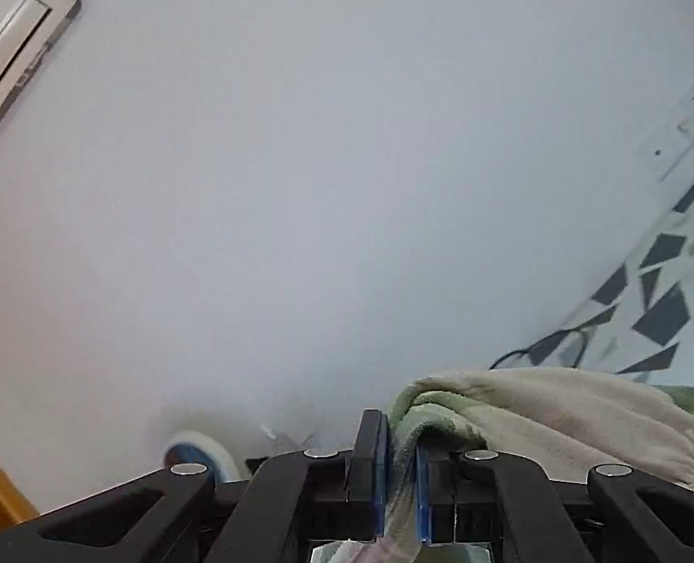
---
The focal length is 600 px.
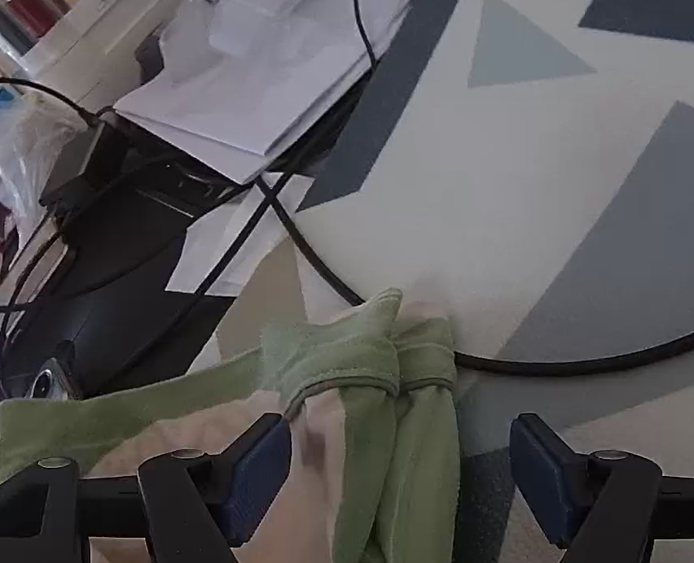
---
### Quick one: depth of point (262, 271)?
That's 0.9 ft.

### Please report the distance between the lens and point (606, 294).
Looks like 0.6 ft.

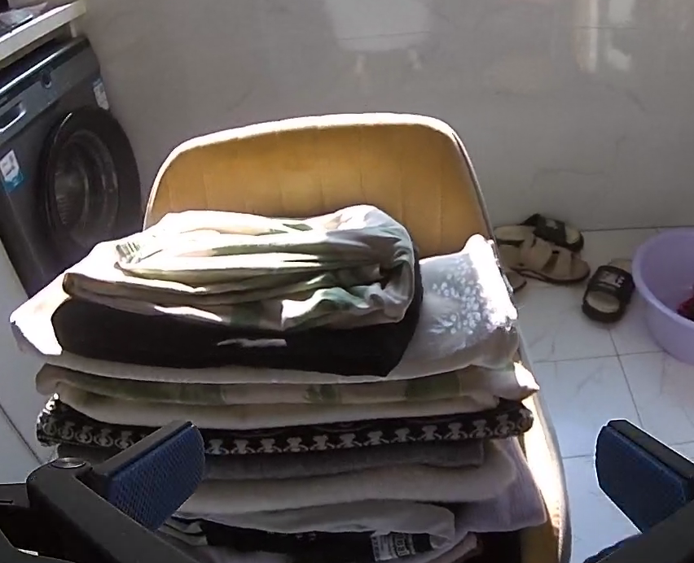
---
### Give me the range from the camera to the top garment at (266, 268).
That's 1.7 ft.

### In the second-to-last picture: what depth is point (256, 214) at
Roughly 1.0 ft from the viewpoint.

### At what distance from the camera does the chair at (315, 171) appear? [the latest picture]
The depth is 2.4 ft.

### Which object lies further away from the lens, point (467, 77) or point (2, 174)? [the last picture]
Point (467, 77) is the farther one.

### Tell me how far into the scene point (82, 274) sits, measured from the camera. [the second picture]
Estimated at 1.3 ft.

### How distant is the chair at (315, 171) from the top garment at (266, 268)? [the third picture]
Straight line: 0.9 ft.

